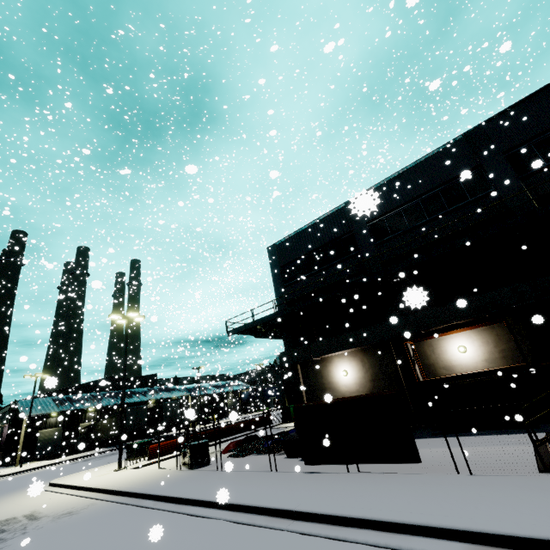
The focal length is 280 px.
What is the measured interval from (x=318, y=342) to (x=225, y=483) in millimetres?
10168

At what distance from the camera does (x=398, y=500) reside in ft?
20.2

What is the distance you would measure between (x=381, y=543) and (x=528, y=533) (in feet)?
7.60

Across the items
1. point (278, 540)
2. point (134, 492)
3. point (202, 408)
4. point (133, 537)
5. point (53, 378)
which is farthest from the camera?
point (202, 408)

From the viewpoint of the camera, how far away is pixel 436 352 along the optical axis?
15.2 m

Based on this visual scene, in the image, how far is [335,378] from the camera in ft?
61.0

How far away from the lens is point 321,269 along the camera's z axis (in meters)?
21.1

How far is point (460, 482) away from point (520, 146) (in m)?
16.8

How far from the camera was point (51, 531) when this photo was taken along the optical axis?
9133 mm

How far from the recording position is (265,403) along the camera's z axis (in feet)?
236

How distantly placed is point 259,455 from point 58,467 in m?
26.2

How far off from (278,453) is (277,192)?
13384 mm

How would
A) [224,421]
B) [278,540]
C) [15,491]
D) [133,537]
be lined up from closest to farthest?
[278,540] < [133,537] < [15,491] < [224,421]

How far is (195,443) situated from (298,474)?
24.7 feet

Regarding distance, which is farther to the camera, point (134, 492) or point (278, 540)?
point (134, 492)

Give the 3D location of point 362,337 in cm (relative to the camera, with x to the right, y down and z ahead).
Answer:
(528, 377, 1666)

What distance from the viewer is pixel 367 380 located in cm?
1723

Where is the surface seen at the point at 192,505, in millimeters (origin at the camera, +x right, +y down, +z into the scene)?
(-2642, 7427, 8852)

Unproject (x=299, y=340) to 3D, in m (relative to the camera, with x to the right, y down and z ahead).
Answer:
(1.88, 5.04, 21.06)

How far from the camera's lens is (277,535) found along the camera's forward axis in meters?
6.15

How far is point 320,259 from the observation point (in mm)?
21500

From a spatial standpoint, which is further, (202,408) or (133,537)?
(202,408)

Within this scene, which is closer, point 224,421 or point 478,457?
point 478,457
